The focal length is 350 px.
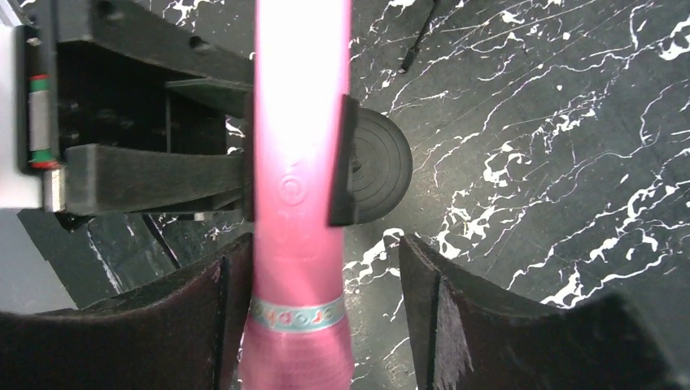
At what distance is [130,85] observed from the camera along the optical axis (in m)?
0.136

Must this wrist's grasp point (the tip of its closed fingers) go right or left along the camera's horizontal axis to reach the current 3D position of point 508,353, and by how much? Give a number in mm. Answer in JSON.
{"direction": "right", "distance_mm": 33}

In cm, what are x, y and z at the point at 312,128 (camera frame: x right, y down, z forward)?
(-1.1, -2.2, 11.4)

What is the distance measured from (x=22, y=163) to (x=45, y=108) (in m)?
0.019

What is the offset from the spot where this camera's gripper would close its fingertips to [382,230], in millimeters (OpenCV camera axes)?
(44, 13, 197)

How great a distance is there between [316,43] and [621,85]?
341 millimetres

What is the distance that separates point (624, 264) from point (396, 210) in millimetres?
213

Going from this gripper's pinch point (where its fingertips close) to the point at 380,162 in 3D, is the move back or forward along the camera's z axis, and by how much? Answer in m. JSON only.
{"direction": "forward", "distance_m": 0.189}

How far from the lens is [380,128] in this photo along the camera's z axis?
1.119 feet

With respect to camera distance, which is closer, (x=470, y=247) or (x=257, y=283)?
(x=257, y=283)

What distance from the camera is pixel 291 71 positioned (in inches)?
4.41

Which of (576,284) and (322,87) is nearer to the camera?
(322,87)

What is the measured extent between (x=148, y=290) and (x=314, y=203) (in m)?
0.054

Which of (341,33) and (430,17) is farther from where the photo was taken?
(430,17)

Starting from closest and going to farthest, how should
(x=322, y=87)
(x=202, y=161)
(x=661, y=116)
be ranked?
(x=322, y=87) → (x=202, y=161) → (x=661, y=116)

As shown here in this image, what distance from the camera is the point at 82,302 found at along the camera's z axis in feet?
1.257

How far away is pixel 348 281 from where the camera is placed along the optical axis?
0.350 meters

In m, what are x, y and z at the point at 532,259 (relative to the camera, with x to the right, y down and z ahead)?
(0.176, 0.057, 0.329)

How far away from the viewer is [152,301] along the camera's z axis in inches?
2.98

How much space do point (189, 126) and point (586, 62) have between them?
0.350 meters

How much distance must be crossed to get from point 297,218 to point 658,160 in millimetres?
363

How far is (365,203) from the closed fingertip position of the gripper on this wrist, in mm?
192

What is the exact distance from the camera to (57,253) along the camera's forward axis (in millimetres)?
388

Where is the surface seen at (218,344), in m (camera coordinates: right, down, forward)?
(-0.037, 0.042, 0.101)

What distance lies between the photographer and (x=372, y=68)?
0.348 metres

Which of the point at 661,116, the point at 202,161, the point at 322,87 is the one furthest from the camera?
the point at 661,116

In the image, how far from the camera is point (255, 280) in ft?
0.421
